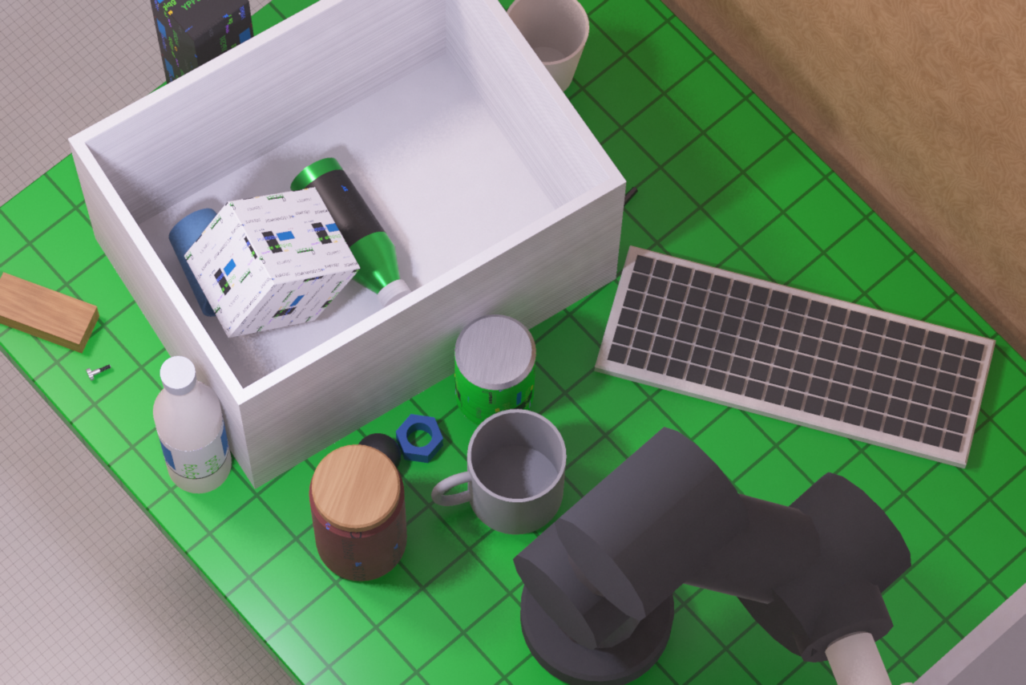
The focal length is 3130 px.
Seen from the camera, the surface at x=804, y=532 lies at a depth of 2.55 metres.
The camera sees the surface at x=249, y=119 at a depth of 2.95 metres.
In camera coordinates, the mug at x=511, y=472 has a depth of 2.91 metres.
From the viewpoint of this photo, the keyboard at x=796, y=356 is 2.95 metres away.
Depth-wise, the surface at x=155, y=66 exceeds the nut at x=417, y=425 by 0.97 metres.
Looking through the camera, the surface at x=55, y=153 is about 3.84 metres away.
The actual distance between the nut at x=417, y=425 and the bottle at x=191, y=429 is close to 0.25 metres.
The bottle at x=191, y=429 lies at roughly 2.76 metres from the camera.
